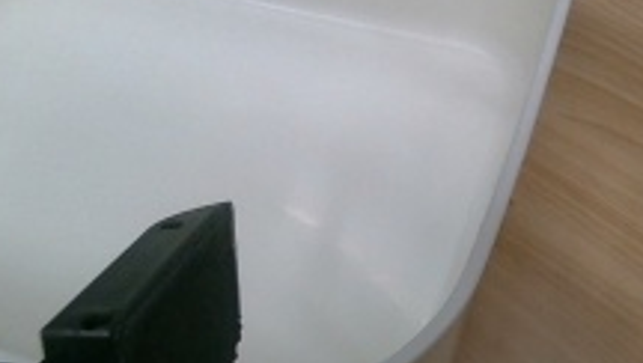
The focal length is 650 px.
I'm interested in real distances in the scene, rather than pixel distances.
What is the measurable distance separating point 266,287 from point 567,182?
10.8cm

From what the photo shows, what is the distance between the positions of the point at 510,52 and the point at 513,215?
0.069 meters

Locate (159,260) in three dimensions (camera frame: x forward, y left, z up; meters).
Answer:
(0.081, 0.019, -0.010)

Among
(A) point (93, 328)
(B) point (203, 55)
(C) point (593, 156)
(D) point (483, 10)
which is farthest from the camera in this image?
(B) point (203, 55)

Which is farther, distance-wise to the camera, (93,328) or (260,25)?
(260,25)

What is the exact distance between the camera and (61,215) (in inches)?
9.24

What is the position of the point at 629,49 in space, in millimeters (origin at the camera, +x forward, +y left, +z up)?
(255, -127, 55)

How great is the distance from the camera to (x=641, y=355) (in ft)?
0.579

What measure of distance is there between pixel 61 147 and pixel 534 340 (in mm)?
183

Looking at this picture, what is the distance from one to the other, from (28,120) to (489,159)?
17.5 centimetres

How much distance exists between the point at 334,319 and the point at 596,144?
0.115 meters

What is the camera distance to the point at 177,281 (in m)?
0.079

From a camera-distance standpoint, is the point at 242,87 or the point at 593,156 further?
the point at 242,87

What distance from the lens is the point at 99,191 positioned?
239 millimetres

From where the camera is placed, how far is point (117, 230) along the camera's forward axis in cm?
22.8

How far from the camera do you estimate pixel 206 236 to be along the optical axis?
0.089 metres

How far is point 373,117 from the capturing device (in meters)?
0.243

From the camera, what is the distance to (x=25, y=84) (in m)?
0.274

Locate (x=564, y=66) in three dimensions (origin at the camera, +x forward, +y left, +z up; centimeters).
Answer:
(25.3, -9.7, 4.6)

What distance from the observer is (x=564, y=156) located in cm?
22.4

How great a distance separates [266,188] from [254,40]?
7.5 cm

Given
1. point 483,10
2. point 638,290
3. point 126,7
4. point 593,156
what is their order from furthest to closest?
point 126,7, point 483,10, point 593,156, point 638,290

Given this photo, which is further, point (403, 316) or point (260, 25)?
point (260, 25)
